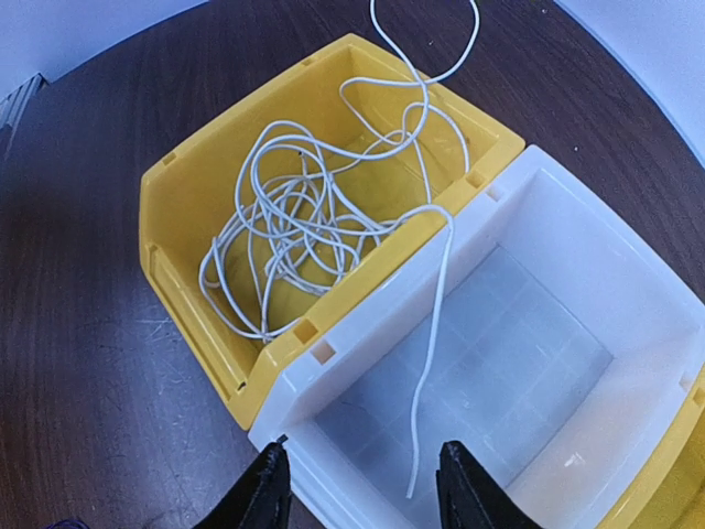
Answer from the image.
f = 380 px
- If the wrist turned the camera toward the white plastic bin near column 571, row 352, would it be turning left or right?
- right
- Which way should the camera pan to push the white plastic bin near column 571, row 352 further from the centre of the view, right or left?
- left
- To put the small yellow bin near column 187, row 206 dead centre, is aiming the camera a bit more to the right the correct fix?
- no
